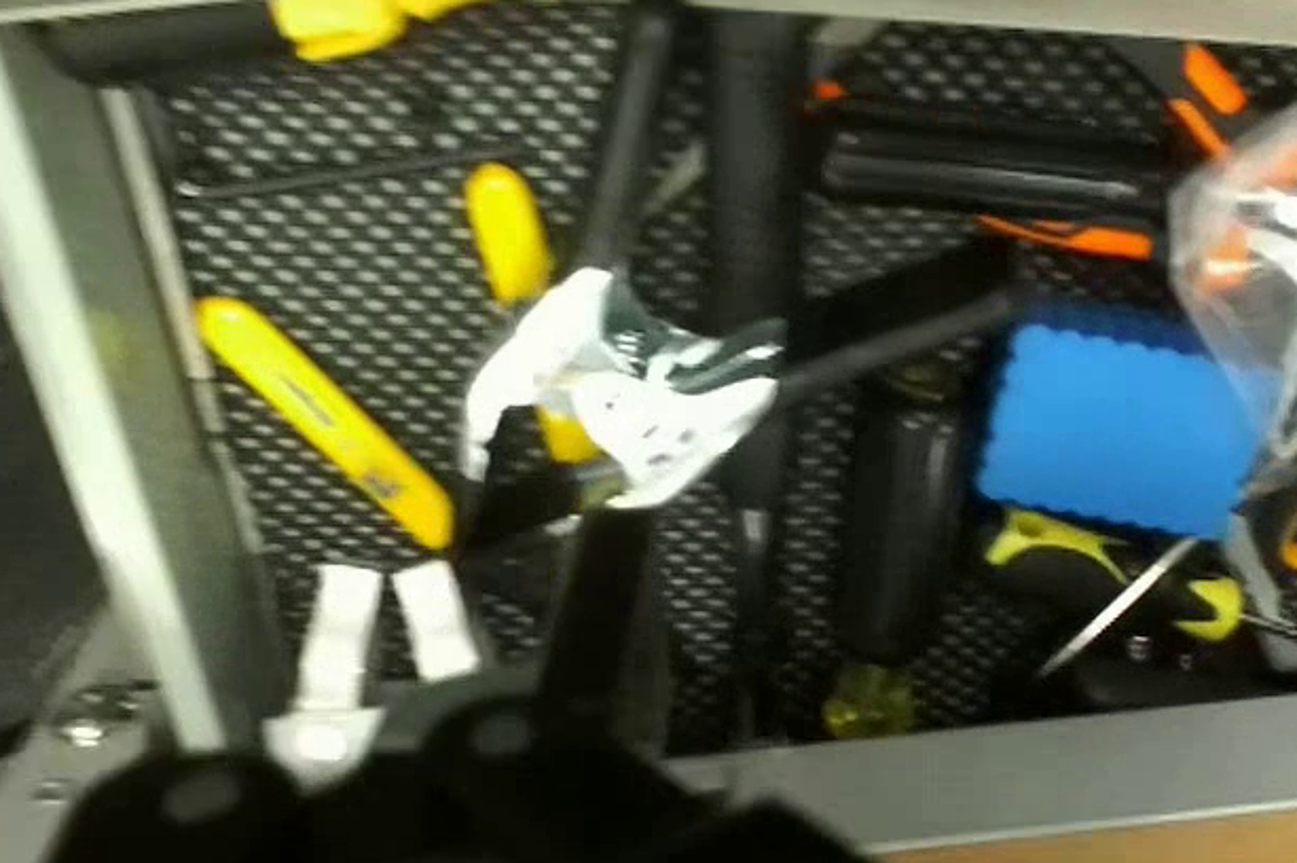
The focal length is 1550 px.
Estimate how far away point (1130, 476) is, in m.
0.40
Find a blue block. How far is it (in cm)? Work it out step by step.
Location: (1122, 419)
Edges: (981, 389), (1257, 445)
Apparent size = √((1257 - 981)² + (445 - 389)²) = 282 px
Actual size ≈ 7.2 cm
Distance = focal length × actual size / apparent size = 1550 × 7.2 / 282 = 39.6 cm
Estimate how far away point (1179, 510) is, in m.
0.40
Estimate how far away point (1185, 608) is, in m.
0.44
